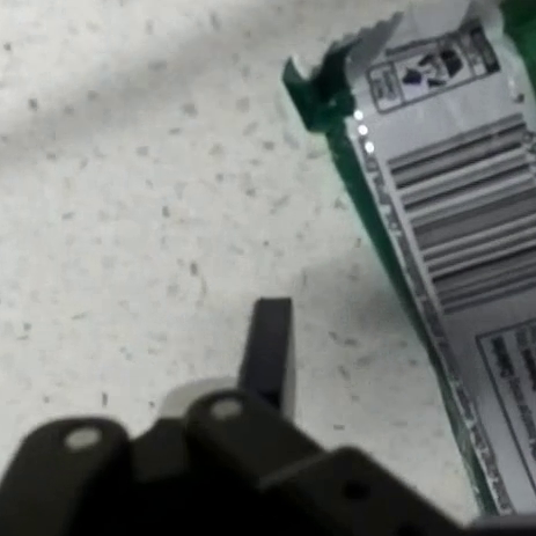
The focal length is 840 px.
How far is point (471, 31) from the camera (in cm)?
14.4
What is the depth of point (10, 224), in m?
0.180
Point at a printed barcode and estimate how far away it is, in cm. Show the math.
Position in the image: (485, 217)
Edges: (455, 135), (510, 295)
Size in pixels = √((510 - 455)² + (295 - 135)²) = 169 px
Actual size ≈ 3.1 cm
Depth = focal length · actual size / size in pixels = 840 · 3.1 / 169 = 15.4 cm
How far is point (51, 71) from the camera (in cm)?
16.8
